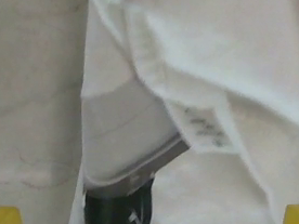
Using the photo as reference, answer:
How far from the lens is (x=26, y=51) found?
0.139 m

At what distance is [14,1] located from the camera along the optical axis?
132 millimetres

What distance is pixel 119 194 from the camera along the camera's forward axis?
15.5cm

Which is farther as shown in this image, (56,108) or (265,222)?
(265,222)

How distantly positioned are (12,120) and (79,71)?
0.028 meters

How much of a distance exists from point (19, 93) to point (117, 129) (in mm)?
37

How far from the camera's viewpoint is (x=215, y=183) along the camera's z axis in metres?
0.172

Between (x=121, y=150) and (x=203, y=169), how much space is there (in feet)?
0.110

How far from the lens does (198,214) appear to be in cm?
17.7

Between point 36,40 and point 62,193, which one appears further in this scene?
point 62,193

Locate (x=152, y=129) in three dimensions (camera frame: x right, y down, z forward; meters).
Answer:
(0.001, 0.006, 0.162)

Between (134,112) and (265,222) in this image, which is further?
(265,222)

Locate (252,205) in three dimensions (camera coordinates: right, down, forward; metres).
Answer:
(0.043, 0.038, 0.179)

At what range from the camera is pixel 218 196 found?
174 mm

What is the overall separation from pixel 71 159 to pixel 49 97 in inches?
1.05

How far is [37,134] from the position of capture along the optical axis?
0.152m

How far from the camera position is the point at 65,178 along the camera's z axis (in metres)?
0.163
